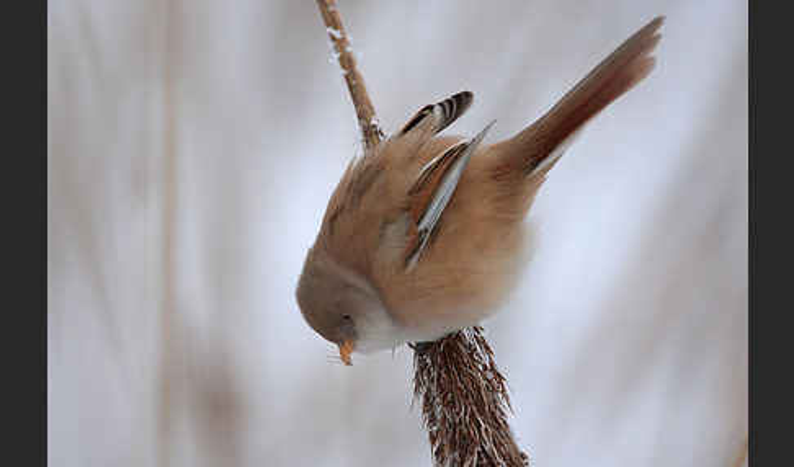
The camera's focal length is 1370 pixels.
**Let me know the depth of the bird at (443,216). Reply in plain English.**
It's 422 millimeters away.

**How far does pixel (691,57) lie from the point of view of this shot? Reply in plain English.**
434 millimeters from the camera.

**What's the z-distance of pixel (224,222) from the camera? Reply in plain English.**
Its depth is about 437 millimeters.

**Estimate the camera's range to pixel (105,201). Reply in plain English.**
The depth is 462 millimeters.

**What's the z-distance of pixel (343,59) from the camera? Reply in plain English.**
I'd say 429 millimeters.

